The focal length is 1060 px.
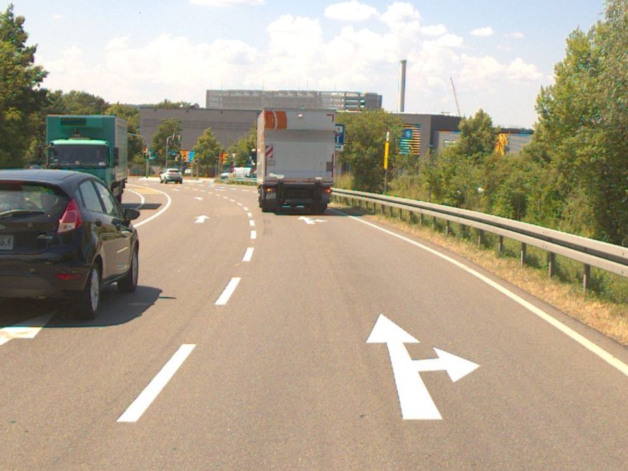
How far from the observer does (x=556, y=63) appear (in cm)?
4113

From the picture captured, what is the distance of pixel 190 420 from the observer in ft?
22.1

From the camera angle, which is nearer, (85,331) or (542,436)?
(542,436)

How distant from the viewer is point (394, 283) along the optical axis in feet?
48.8

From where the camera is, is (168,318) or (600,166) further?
(600,166)

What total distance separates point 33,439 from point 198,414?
107 centimetres

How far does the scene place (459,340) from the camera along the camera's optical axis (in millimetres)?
9881

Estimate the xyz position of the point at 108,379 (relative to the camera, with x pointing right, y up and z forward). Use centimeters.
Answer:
(-151, -101, 803)

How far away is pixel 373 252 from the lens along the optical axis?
20382 mm

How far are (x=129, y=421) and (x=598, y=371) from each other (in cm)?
377

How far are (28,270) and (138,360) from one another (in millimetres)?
1504

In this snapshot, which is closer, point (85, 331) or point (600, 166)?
point (85, 331)

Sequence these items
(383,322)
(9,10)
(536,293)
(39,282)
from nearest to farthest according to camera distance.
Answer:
(39,282), (383,322), (536,293), (9,10)

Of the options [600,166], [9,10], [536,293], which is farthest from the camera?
[9,10]

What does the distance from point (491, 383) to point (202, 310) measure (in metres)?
4.92

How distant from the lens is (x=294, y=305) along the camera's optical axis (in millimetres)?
12504

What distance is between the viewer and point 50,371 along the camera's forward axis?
8355 mm

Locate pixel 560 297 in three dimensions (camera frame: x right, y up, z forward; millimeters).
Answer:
(3070, -736, 13119)

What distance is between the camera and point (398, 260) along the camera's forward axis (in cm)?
1870

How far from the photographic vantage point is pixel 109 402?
726 centimetres

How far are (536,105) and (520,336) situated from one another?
3069cm

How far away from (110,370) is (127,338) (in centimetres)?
154

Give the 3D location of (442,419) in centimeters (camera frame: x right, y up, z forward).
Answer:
(81, -110, 673)
